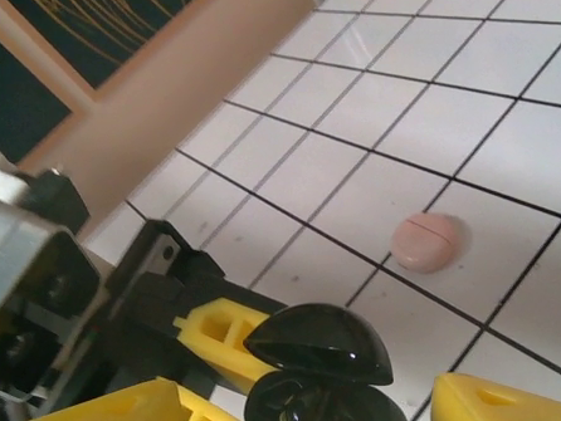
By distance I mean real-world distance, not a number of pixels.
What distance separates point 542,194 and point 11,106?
0.62 meters

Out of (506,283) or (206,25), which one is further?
(206,25)

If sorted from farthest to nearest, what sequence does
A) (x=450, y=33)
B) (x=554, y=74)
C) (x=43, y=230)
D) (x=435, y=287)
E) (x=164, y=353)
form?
1. (x=450, y=33)
2. (x=554, y=74)
3. (x=435, y=287)
4. (x=164, y=353)
5. (x=43, y=230)

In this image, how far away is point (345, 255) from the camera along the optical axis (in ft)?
1.41

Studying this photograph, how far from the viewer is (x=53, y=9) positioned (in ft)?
2.10

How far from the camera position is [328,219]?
0.47 meters

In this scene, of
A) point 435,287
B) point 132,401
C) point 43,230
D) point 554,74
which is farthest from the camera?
point 554,74

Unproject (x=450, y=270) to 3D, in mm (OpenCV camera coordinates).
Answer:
(128, 45, 367)

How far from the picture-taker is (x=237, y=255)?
1.651 ft

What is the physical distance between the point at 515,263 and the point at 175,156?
48.5cm

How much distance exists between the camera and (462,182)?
1.356ft

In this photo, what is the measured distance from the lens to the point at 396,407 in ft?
0.42

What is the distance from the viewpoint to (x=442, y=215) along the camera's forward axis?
40.2cm

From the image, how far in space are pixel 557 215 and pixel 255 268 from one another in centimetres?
26.2

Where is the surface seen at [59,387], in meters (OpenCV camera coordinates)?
(-0.071, 0.057, 0.159)

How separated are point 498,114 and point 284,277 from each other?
0.24 meters

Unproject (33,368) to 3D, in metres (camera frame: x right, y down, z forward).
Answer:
(-0.064, 0.041, 0.129)

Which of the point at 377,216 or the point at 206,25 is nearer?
the point at 377,216

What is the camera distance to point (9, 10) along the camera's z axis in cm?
61.5

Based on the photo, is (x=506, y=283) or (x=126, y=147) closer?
(x=506, y=283)

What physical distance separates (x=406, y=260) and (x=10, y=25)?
561 millimetres

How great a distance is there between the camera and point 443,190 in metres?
0.42

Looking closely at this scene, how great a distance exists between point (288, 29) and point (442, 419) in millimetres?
824
